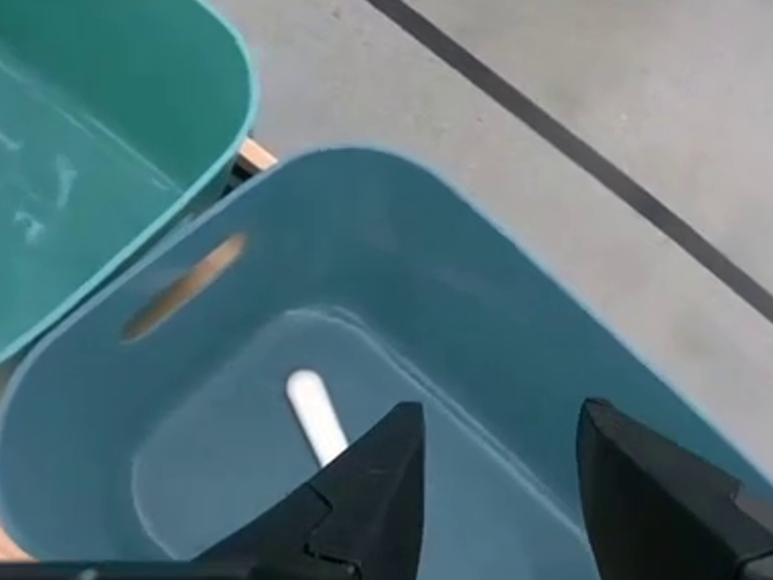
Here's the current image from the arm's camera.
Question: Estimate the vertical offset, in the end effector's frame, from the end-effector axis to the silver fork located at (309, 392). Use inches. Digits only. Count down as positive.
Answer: 3.7

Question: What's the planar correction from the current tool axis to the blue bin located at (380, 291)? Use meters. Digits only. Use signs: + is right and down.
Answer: -0.042, 0.048

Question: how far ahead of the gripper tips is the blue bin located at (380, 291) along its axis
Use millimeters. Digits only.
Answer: 208

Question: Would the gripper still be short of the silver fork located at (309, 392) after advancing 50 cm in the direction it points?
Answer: No.

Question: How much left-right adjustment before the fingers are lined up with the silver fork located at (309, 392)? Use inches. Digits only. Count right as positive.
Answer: -3.0

